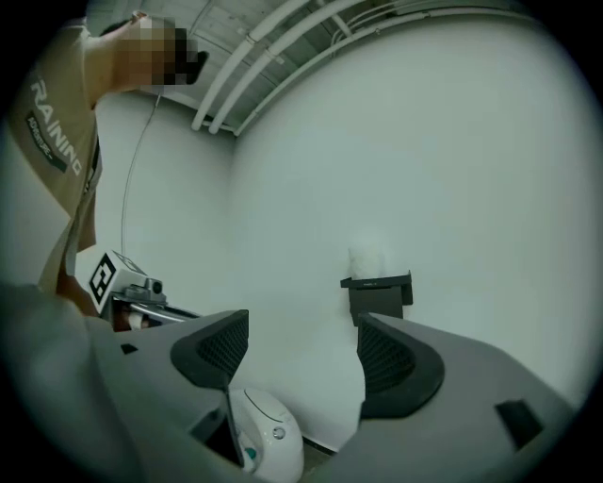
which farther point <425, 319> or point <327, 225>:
point <327, 225>
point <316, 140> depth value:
593 mm
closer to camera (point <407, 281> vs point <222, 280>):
point <407, 281>
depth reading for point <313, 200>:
568 mm
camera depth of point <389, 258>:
364 mm
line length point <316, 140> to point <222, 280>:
1146 mm
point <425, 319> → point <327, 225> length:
422 mm
